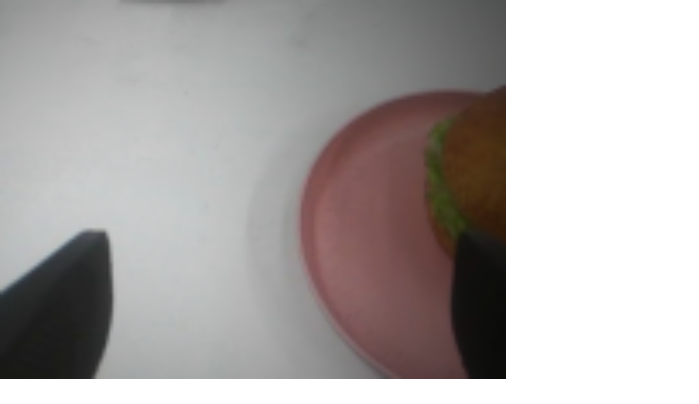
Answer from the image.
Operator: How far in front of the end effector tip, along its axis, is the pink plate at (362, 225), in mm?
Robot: roughly 233 mm
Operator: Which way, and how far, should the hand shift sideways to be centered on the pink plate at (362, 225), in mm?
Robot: 55 mm right
